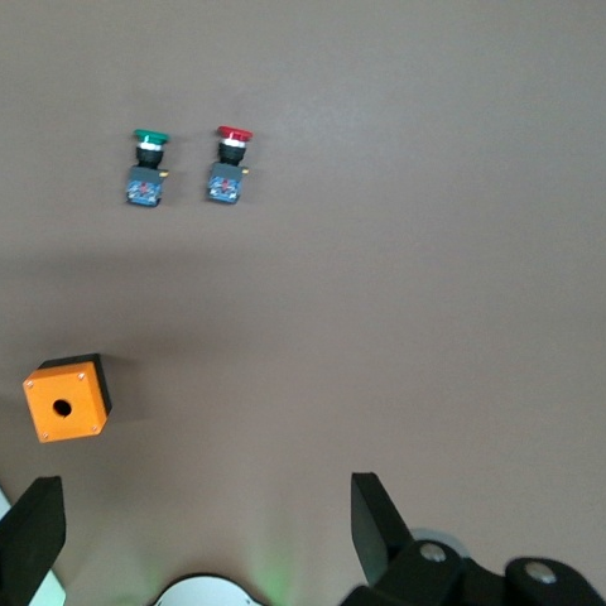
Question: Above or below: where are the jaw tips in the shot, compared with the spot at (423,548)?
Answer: The jaw tips appear above the spot at (423,548) in the shot.

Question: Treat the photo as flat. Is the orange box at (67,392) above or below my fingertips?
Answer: In the photo, the orange box at (67,392) is above the fingertips.

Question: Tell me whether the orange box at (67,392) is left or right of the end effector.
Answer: Left.

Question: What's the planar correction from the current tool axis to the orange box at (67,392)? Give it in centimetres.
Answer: It's 18.0 cm left and 8.2 cm down.

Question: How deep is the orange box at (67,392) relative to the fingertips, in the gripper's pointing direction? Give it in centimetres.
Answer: About 37.9 cm, forward only.

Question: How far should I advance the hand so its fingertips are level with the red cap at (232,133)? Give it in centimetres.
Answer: Approx. 37.8 cm.

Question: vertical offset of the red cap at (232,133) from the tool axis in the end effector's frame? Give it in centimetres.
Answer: The gripper should go 19.9 cm up.

